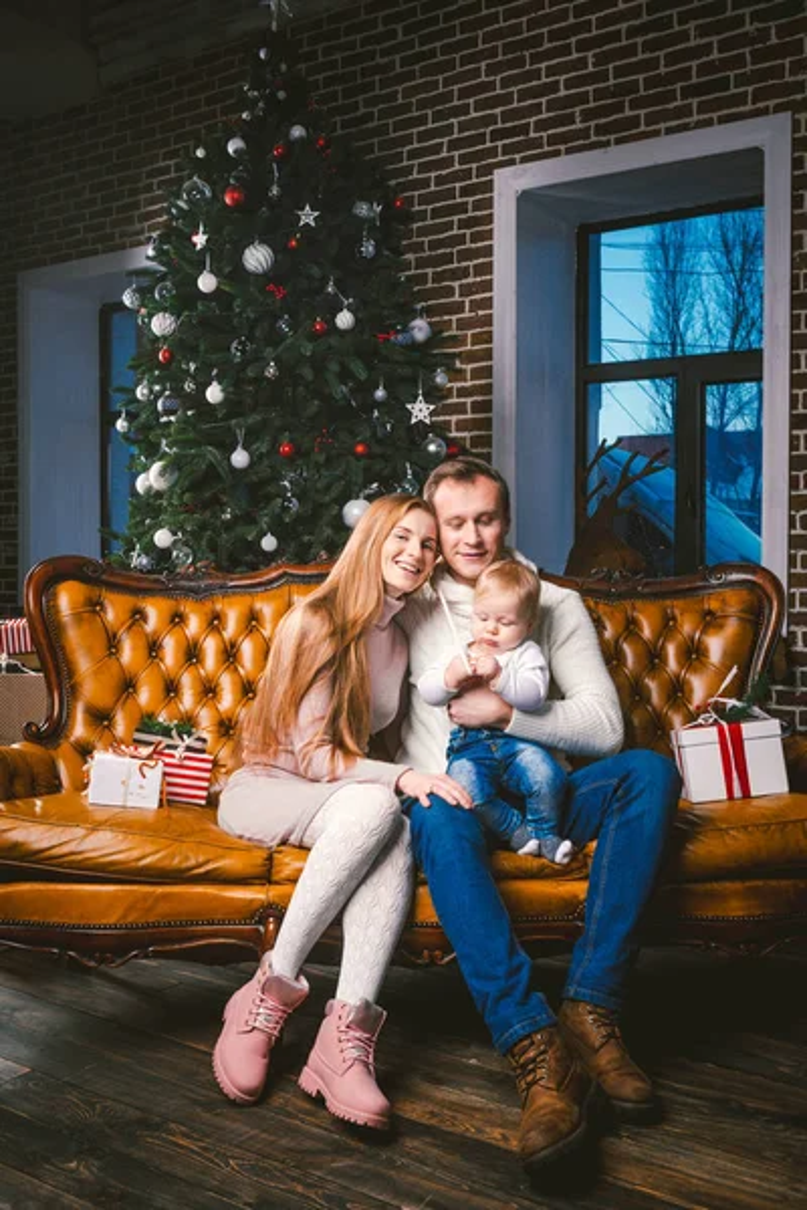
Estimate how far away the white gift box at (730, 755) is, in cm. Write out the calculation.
Edge pixels: (677, 765), (784, 753)
True size ≈ 25.2 cm
Apparent size = sqrt((784 - 677)^2 + (765 - 753)^2) = 108 px
Focal length ≈ 1250 px
Distance = focal length * true size / apparent size = 1250 * 25.2 / 108 = 291.7 cm
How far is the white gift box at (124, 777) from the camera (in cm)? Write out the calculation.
Edge pixels: (87, 781), (163, 781)
True size ≈ 17.3 cm
Apparent size = 163 - 87 = 76 px
Distance = focal length * true size / apparent size = 1250 * 17.3 / 76 = 284.5 cm
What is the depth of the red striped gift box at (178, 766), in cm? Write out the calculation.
Edge pixels: (174, 721), (174, 803)
True size ≈ 19.5 cm
Apparent size = 803 - 721 = 82 px
Distance = focal length * true size / apparent size = 1250 * 19.5 / 82 = 297.3 cm
